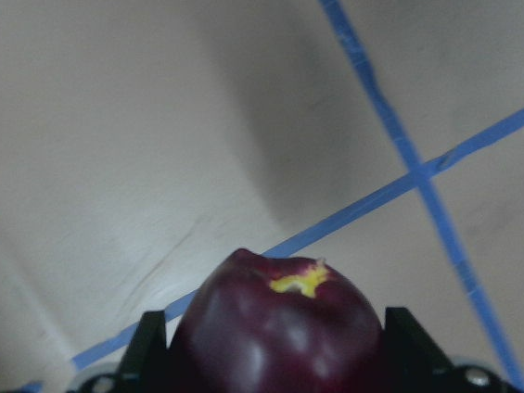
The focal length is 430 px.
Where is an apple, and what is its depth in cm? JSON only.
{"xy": [269, 325], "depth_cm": 12.1}
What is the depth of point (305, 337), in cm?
11.9
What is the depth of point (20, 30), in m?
0.25
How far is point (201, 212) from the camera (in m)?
0.27
